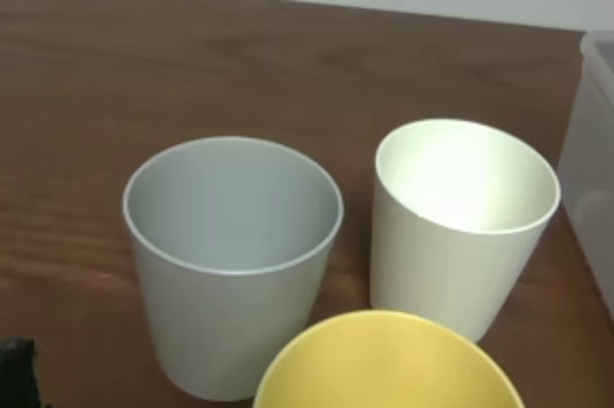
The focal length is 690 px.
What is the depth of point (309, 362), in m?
0.205
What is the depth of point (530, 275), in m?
0.360
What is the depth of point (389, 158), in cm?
29.9
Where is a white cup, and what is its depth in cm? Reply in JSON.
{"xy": [466, 183], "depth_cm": 32.1}
